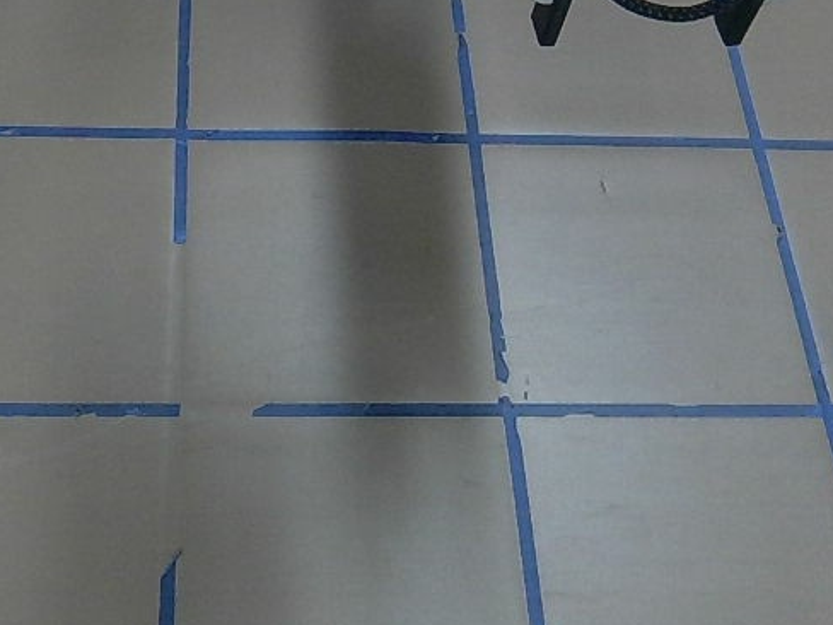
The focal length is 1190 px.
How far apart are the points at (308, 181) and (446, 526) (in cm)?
29.1
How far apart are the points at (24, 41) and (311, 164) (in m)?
0.27
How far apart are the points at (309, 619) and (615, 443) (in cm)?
25.5
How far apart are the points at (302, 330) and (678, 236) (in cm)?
31.3
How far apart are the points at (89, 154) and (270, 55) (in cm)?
18.2
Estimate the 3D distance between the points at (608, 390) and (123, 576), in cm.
37.4
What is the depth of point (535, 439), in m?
0.85
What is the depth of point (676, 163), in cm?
98.3
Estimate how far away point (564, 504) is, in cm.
83.1
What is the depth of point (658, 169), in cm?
97.9
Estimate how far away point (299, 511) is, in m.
0.82
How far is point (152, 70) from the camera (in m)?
1.00
